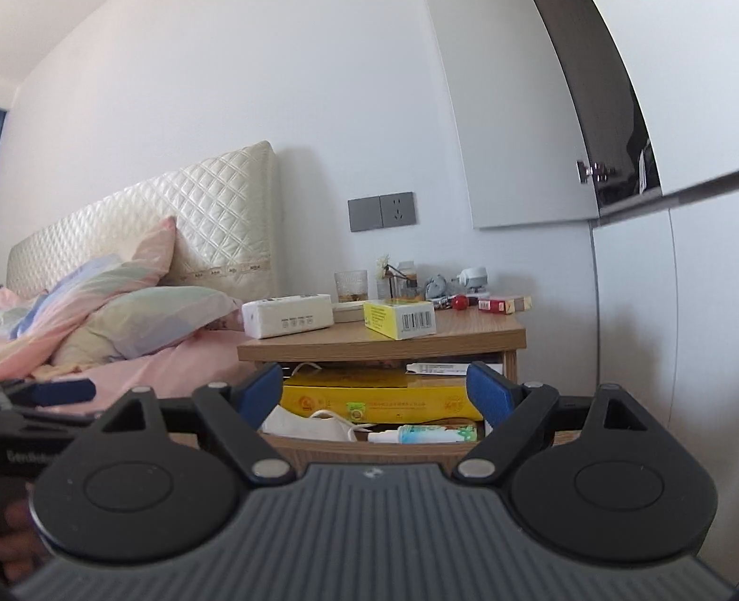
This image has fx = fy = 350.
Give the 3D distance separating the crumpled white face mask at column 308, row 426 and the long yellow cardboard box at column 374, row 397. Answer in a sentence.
The vector from the crumpled white face mask at column 308, row 426 to the long yellow cardboard box at column 374, row 397 has a length of 3.7 inches.
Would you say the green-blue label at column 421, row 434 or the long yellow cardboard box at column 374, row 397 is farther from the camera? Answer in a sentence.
Given the green-blue label at column 421, row 434 and the long yellow cardboard box at column 374, row 397, the farther one from the lens is the long yellow cardboard box.
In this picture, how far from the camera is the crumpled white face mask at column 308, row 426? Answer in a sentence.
From the lens, the crumpled white face mask at column 308, row 426 is about 16.4 inches away.
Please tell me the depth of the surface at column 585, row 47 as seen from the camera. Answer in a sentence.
Relative to the camera, the surface at column 585, row 47 sits at a depth of 27.3 inches.
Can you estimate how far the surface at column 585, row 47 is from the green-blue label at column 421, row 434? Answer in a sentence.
Measured point to point, the green-blue label at column 421, row 434 and the surface at column 585, row 47 are 44.3 inches apart.
